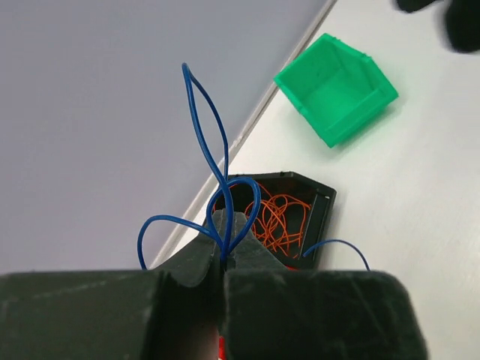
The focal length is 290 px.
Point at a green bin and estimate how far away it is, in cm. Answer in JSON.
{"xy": [334, 84], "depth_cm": 54.1}
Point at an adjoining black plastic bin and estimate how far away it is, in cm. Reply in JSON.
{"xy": [307, 190], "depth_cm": 40.9}
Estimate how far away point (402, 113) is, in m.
0.422
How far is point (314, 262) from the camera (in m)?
0.363
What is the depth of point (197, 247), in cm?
9.5
